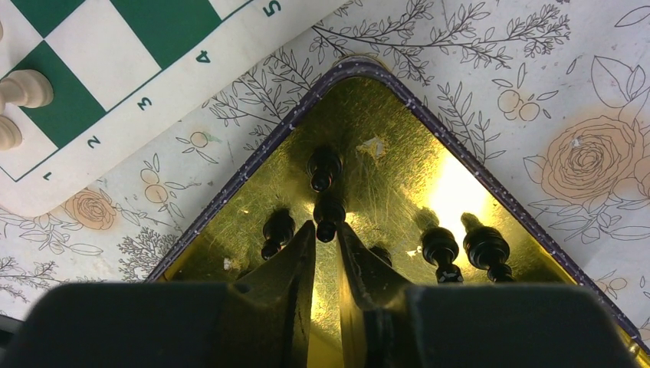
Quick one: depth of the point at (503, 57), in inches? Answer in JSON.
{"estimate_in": 5.2}
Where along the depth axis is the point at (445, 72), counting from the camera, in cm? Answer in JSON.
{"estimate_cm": 13.7}
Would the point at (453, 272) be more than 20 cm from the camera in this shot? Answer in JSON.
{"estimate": false}
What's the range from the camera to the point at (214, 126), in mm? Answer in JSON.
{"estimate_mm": 155}
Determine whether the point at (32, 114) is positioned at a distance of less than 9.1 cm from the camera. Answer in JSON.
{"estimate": false}
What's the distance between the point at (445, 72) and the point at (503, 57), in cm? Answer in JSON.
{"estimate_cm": 2.3}
